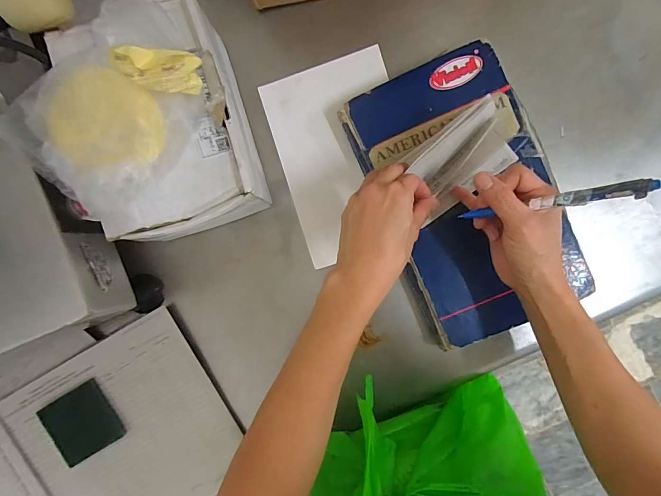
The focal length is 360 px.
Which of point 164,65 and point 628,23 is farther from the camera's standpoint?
point 628,23

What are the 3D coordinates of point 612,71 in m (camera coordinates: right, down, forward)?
(0.291, -0.182, 0.376)

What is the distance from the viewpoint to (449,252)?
373mm

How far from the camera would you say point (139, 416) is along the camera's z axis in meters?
0.42

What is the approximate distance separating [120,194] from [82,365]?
0.774 ft

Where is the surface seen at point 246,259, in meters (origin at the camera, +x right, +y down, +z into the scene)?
(-0.097, 0.013, 0.420)

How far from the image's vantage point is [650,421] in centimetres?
26.8

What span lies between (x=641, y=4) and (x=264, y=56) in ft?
1.32

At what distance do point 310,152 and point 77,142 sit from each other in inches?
8.42

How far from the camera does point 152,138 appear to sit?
30.6cm

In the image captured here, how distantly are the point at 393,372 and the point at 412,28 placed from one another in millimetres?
379

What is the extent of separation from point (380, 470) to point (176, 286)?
0.941ft

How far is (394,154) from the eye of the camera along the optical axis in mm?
369

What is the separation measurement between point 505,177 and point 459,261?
10.3cm

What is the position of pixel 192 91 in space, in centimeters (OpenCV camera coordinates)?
(-11.6, -13.1, 30.5)

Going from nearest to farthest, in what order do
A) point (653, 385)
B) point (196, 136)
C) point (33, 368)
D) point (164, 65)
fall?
point (164, 65) → point (196, 136) → point (33, 368) → point (653, 385)

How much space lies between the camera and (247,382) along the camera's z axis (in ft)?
1.37

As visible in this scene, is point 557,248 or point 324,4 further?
point 324,4

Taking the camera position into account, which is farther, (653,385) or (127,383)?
(653,385)

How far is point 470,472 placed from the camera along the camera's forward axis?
32.3 cm

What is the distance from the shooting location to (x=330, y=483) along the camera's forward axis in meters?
0.33

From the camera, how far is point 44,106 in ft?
0.95

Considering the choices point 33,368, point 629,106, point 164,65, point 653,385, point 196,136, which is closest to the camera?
point 164,65
